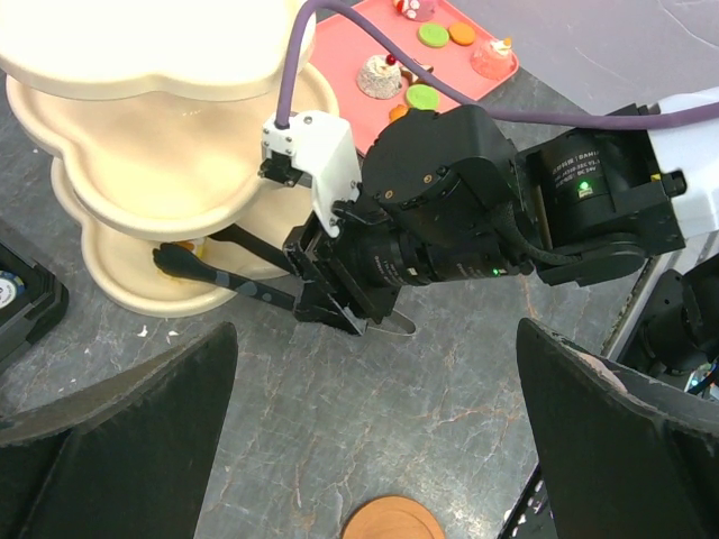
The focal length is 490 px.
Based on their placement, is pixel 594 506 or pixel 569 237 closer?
pixel 594 506

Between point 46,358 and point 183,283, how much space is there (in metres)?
0.125

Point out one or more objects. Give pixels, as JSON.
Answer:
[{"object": "small yellow pastry", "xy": [187, 245]}]

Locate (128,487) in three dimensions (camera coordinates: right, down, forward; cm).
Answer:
(-4.1, 3.8, 8.6)

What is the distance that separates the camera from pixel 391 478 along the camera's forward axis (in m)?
0.413

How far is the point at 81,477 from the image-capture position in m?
0.073

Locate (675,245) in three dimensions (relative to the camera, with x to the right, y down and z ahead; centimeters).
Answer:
(17.3, -1.3, 25.6)

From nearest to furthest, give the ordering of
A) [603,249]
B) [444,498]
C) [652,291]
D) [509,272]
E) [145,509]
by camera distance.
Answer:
[145,509], [603,249], [509,272], [444,498], [652,291]

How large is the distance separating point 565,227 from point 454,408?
0.245 metres

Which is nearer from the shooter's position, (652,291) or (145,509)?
(145,509)

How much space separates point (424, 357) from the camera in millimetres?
467

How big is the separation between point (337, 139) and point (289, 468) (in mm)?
270

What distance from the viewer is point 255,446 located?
1.344ft

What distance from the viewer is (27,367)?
16.16 inches

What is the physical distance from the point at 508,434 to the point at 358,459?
142 millimetres

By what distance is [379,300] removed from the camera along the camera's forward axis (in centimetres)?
35.9

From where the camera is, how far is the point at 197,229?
344mm

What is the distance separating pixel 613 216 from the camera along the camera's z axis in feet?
0.791
